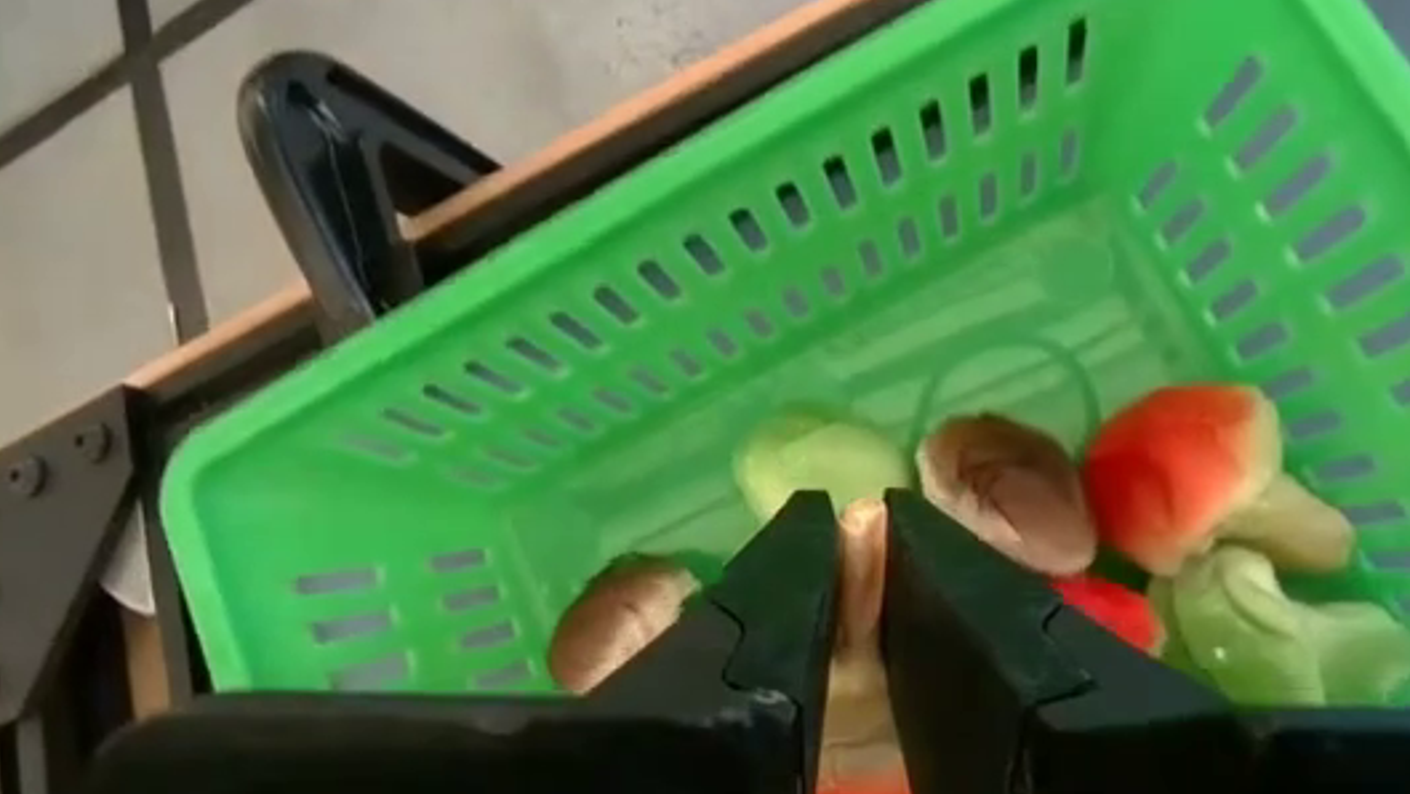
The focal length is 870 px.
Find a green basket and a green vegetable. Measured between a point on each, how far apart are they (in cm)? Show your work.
Green basket: at (1123, 182), depth: about 13.7 cm
Green vegetable: at (808, 451), depth: about 12.9 cm
Offset across the image: about 6.6 cm
Depth offset = 13.7 - 12.9 = 0.8 cm
Straight-line distance = sqrt(offset across the image^2 + depth offset^2) = sqrt(6.6^2 + 0.8^2) = 6.6 cm
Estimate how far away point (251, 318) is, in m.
0.19
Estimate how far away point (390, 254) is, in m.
0.17
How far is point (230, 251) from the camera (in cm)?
132.5
